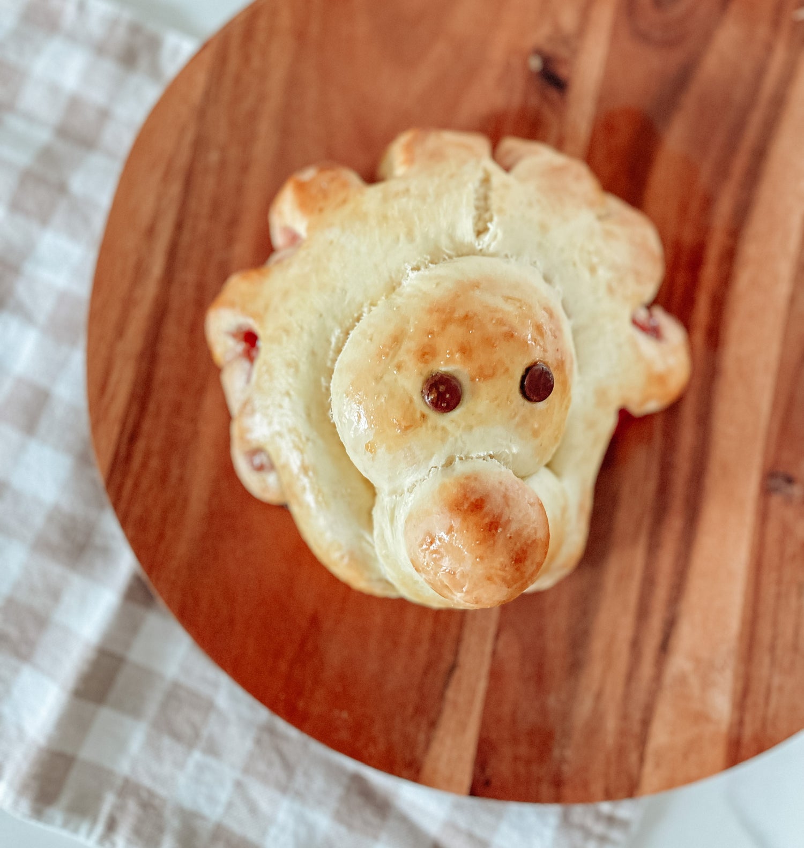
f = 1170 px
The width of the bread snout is 3.8 cm.
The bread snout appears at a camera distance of 30.5 cm.
